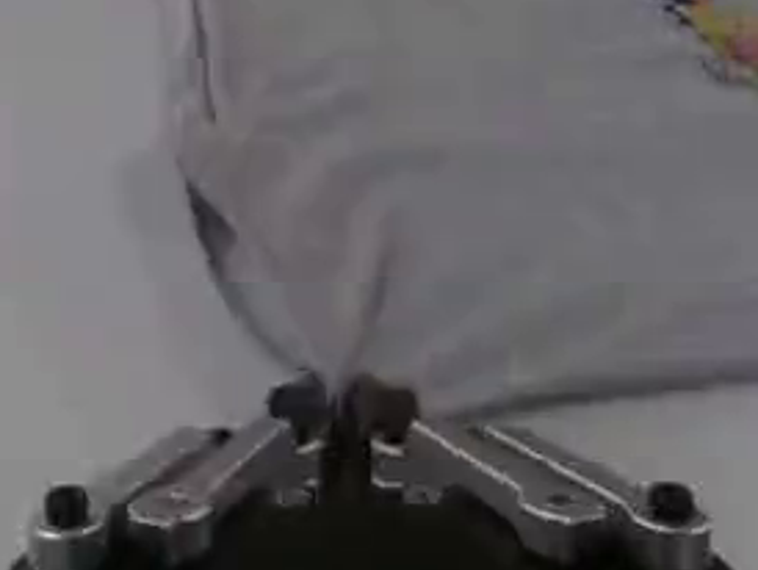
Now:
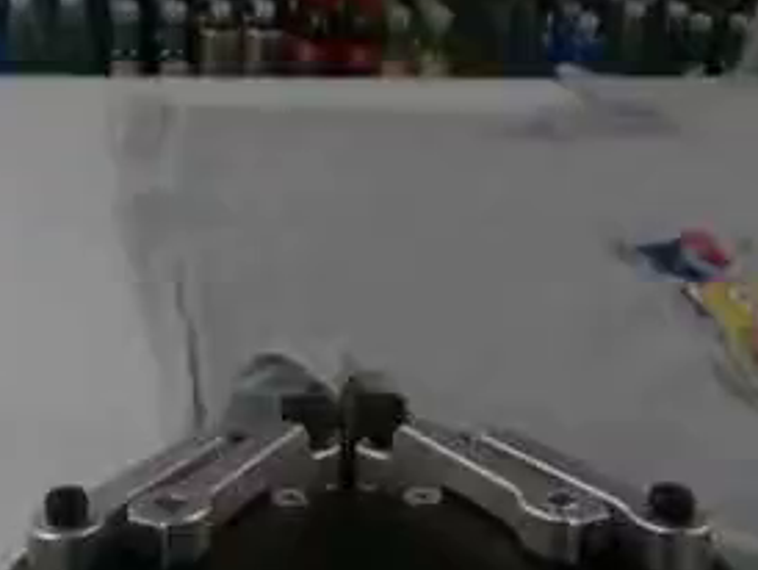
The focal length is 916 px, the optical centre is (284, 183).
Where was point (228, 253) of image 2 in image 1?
out of view
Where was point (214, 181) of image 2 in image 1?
out of view
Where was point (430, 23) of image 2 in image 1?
out of view
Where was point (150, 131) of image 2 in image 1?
out of view
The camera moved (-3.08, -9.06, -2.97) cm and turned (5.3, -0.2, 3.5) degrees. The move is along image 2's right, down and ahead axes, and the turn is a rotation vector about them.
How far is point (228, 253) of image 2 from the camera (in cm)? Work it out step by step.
In image 1: out of view, so can't triangulate
Depth ~ 46.7 cm
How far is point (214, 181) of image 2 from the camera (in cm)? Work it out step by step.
In image 1: out of view, so can't triangulate
Depth ~ 52.7 cm
